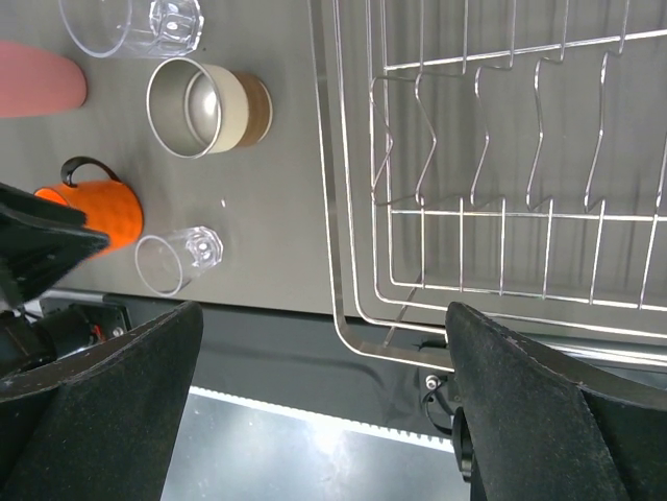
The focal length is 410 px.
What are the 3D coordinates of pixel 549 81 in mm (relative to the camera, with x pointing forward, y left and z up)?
(282, -151, 120)

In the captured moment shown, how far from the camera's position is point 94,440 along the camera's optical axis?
0.081 m

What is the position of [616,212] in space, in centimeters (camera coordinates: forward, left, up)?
(28.8, -20.2, 3.0)

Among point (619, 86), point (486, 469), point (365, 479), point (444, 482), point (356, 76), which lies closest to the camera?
point (486, 469)

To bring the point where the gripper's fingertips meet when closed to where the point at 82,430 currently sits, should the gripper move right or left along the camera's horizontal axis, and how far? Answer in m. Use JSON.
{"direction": "left", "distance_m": 0.044}

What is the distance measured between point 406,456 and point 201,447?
31.0 cm

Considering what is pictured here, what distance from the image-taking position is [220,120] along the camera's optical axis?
12.39 inches

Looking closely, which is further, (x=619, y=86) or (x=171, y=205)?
(x=171, y=205)

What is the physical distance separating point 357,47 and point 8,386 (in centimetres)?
33.1

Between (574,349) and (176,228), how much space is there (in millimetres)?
423

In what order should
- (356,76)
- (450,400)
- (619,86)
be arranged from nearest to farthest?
(619,86), (356,76), (450,400)

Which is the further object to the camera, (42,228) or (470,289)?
(470,289)

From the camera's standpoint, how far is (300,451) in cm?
48.9

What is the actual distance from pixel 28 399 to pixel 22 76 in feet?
1.546

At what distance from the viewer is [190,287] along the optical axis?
0.497 meters

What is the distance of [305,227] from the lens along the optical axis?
0.402 metres

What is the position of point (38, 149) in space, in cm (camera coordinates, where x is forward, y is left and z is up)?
(55.0, 40.2, 14.2)

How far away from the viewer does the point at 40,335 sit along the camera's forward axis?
0.531m

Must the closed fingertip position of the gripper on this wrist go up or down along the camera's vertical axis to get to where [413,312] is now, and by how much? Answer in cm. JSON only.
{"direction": "down", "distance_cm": 3.4}

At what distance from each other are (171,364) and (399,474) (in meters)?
0.394

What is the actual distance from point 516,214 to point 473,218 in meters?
0.032

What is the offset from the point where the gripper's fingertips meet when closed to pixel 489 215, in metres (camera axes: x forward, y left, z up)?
(0.175, -0.128, 0.051)

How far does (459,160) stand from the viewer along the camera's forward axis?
0.323 metres

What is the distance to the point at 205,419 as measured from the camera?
1.808 feet

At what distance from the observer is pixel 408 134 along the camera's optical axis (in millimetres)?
334

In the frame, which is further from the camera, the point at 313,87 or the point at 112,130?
the point at 112,130

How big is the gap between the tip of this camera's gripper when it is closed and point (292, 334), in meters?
0.308
